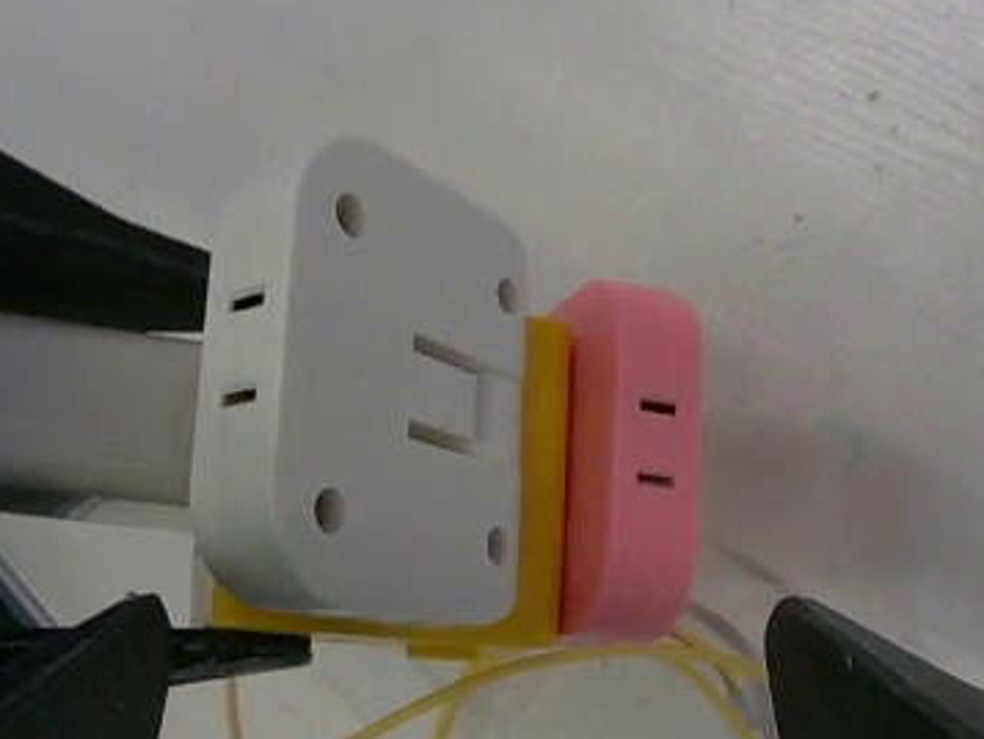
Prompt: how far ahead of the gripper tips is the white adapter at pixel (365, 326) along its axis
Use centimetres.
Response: about 2.9 centimetres

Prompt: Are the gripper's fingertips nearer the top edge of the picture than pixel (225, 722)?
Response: yes

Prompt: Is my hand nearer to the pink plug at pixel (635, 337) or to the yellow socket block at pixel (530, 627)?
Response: the yellow socket block

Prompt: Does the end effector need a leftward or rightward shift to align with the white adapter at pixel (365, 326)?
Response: left

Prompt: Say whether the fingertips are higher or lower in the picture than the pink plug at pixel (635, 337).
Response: lower

